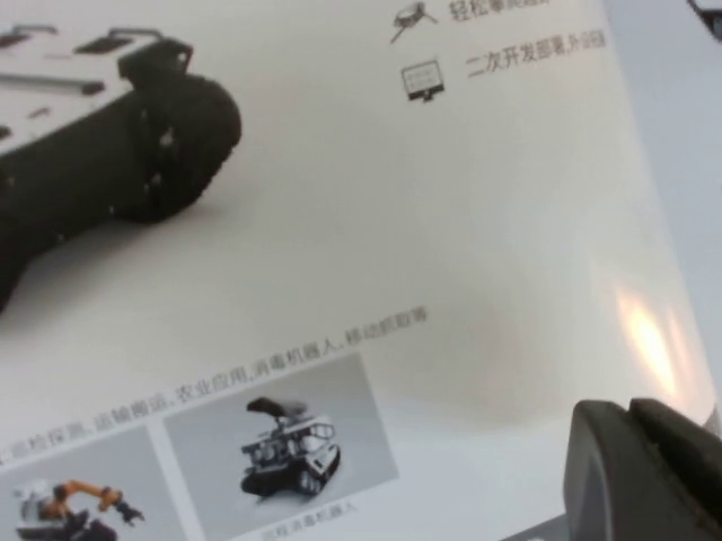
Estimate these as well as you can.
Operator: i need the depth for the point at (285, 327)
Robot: 13.1 centimeters
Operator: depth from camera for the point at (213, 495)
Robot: 12.8 centimeters
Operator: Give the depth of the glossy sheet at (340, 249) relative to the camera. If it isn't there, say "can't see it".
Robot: 13.4 centimeters
